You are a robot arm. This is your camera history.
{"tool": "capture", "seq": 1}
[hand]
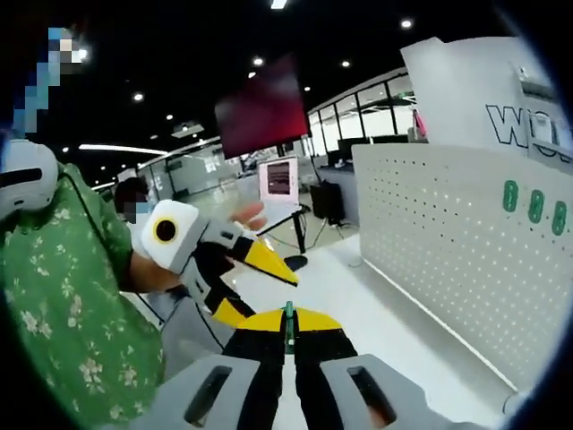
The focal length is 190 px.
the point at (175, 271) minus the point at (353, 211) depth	-2.3 m
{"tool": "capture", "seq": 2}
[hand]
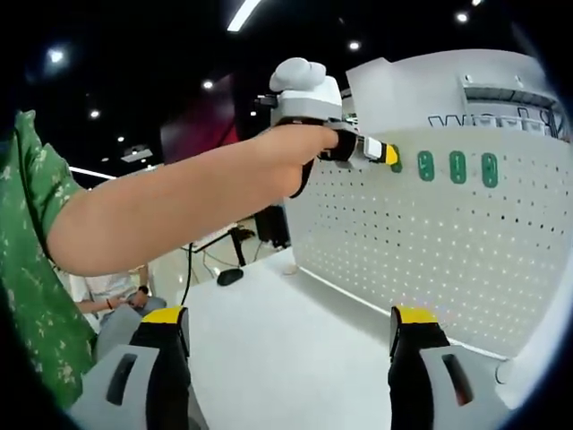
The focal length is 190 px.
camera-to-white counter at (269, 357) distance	0.3 m
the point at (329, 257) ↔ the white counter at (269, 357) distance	0.3 m
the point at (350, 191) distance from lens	0.4 m
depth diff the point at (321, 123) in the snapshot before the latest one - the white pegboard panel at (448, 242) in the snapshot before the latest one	4.8 m
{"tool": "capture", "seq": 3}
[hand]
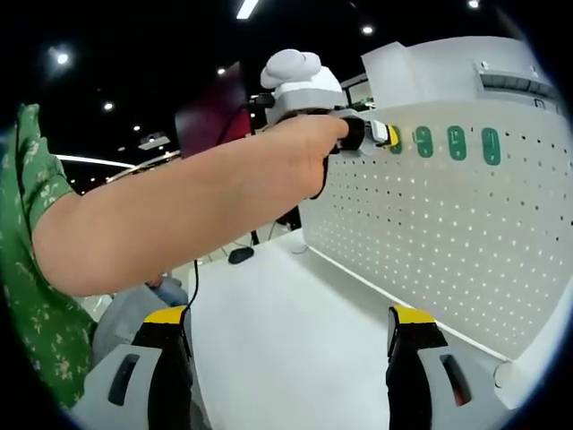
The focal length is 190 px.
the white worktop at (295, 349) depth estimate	0.3 m
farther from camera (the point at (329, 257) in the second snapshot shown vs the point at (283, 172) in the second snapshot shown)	the point at (329, 257) in the second snapshot shown
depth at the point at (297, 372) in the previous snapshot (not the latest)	0.3 m
